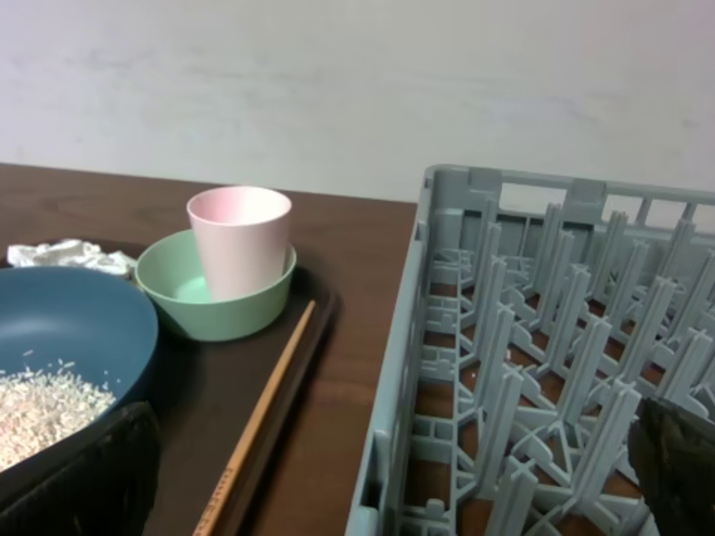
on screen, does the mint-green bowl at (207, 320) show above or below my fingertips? above
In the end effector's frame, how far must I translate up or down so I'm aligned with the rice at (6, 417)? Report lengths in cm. down: 12.7 centimetres
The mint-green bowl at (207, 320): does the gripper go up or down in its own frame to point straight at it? down
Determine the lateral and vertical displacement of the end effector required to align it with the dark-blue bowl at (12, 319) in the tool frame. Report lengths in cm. left: 26.9 centimetres, then down: 10.5 centimetres
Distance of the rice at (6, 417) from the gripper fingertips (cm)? 29.7 centimetres
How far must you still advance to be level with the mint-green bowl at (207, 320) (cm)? 21.7 centimetres
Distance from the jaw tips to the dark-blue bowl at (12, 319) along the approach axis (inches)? 8.7 inches
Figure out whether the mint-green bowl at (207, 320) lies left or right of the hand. left
